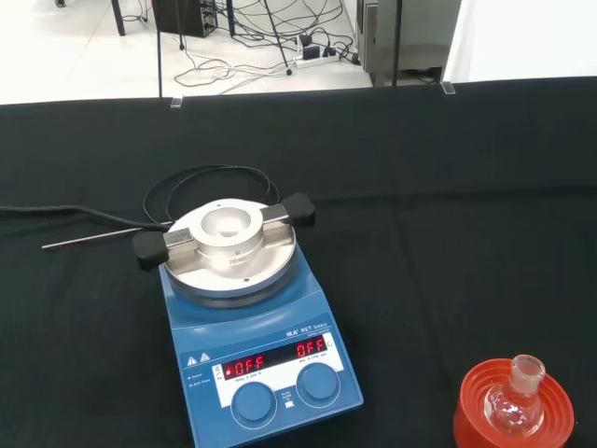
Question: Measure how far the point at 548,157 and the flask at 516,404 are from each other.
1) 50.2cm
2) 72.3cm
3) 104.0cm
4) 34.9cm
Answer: 1) 50.2cm

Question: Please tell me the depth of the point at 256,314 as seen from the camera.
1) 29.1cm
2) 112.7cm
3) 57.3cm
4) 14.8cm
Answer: 3) 57.3cm

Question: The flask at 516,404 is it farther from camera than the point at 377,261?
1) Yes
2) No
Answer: 2) No

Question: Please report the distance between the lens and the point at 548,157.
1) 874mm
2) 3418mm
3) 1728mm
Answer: 1) 874mm

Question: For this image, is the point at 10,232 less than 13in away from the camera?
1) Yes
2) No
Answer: 2) No

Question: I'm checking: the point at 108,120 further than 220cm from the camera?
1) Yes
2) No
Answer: 2) No

